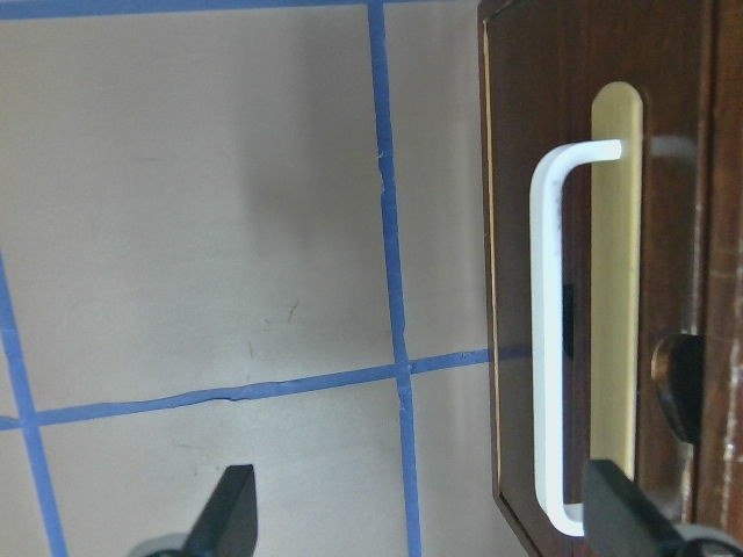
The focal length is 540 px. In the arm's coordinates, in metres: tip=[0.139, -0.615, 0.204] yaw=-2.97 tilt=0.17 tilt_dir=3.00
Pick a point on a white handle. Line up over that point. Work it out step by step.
White handle: pixel (555, 165)
Going straight down, the gripper lands at: (344, 317)
Gap right in the picture ≈ 0.064 m
Gap up in the picture ≈ 0.090 m
Picture right, in the arm's axes = (cos(yaw), sin(yaw)) = (cos(-2.97), sin(-2.97)) = (-0.985, -0.171)
Picture up, in the arm's axes = (-sin(yaw), cos(yaw)) = (0.171, -0.985)
Move = gap right * picture right + gap up * picture up = 0.064 * (-0.985, -0.171) + 0.090 * (0.171, -0.985) = (-0.048, -0.100) m
Target = tip + move = (0.139, -0.615) + (-0.048, -0.100) = (0.091, -0.715) m
Distance to move = sqrt((-0.048)^2 + (-0.100)^2) = 0.111 m
Lined up before moving (within 0.02 m)? 0.111 >= 0.02, so no
